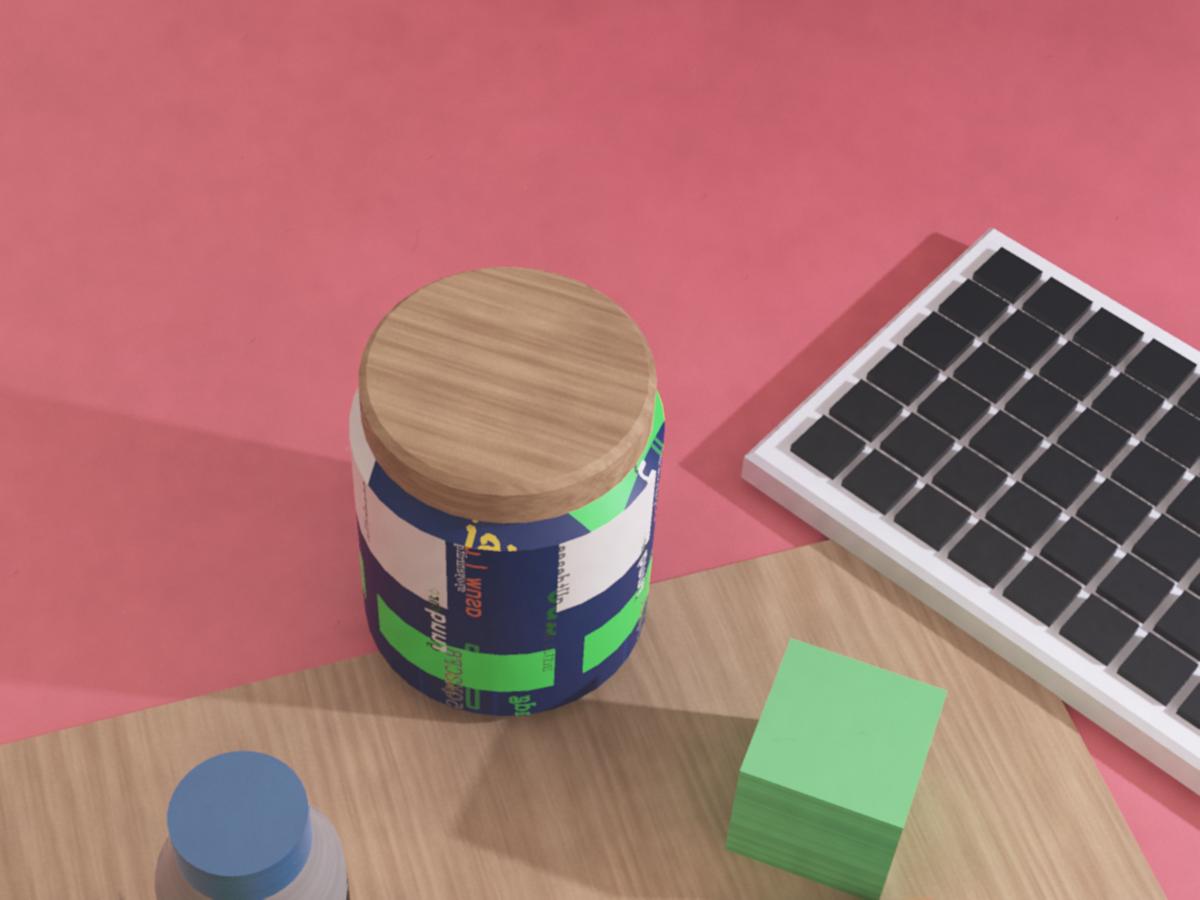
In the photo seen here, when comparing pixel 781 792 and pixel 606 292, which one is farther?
pixel 606 292

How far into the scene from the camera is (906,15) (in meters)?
0.754

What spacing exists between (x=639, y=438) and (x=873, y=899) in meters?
0.138

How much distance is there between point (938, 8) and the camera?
0.757m

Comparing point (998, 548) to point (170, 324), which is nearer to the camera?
point (998, 548)

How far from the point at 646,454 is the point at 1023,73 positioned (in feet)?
0.985

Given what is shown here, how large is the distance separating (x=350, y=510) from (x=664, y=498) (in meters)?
0.093

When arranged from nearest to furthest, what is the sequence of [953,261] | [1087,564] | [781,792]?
[781,792]
[1087,564]
[953,261]

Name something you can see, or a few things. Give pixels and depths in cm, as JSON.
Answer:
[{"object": "block", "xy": [833, 770], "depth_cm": 50.7}]

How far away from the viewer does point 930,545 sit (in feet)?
1.927

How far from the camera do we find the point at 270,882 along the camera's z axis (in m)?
0.436

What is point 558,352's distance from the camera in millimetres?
506

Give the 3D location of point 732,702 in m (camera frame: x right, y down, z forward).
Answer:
(0.037, 0.070, 0.567)

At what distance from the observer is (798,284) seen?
668 mm

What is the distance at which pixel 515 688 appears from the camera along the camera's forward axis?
54.3 centimetres

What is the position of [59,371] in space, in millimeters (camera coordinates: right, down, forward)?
(-167, -24, 633)

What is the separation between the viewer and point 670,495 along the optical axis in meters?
0.613

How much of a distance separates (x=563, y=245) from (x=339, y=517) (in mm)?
130
